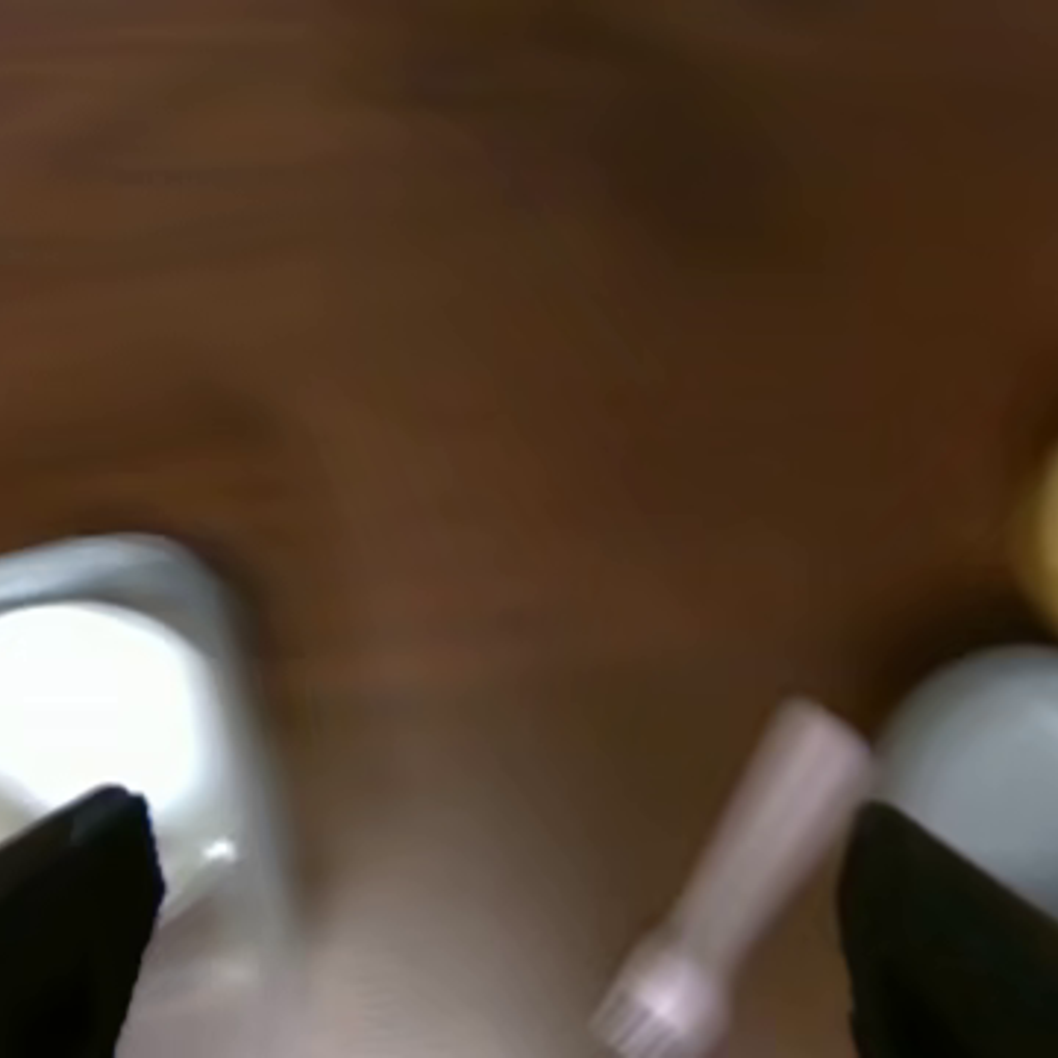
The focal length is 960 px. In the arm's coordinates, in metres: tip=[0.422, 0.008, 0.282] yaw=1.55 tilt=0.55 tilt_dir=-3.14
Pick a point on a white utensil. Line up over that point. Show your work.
White utensil: at (771, 809)
Going straight down, the gripper lands at: (497, 701)
Offset right in the picture ≈ 0.110 m
Offset up in the picture ≈ -0.043 m
Picture right, in the arm's axes = (cos(yaw), sin(yaw)) = (cos(1.55), sin(1.55)) = (0.021, 1.000)
Picture up, in the arm's axes = (-sin(yaw), cos(yaw)) = (-1.000, 0.021)
Move = offset right × picture right + offset up × picture up = 0.110 × (0.021, 1.000) + (-0.043) × (-1.000, 0.021) = (0.045, 0.109) m
New position = tip + move = (0.422, 0.008) + (0.045, 0.109) = (0.467, 0.117) m
Length of the move = √(0.045² + 0.109²) = 0.118 m
Lined up before the move (within 0.02 m)? 0.118 ≥ 0.02, so no
